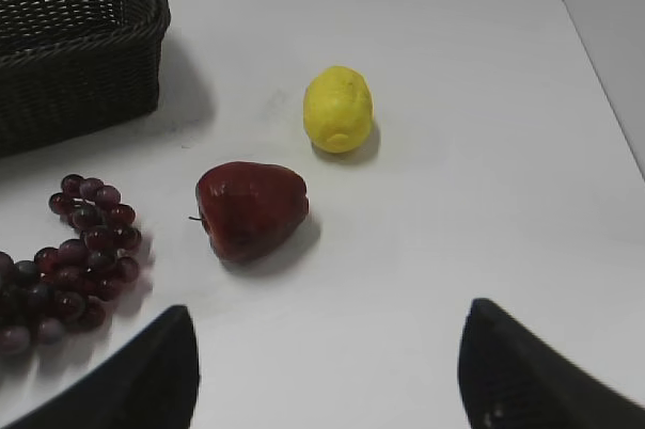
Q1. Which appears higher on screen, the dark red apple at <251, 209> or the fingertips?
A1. The dark red apple at <251, 209> is higher in the picture.

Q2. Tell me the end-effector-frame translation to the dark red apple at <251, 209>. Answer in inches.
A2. Shift 2.0 in left, 2.3 in down and 9.2 in forward.

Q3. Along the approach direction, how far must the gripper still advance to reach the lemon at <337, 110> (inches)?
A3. Estimated 13.1 in.

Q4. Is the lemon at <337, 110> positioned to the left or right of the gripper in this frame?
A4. My answer: right.

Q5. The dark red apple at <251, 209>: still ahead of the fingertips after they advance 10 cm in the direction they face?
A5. Yes

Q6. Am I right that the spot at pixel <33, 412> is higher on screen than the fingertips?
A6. No.

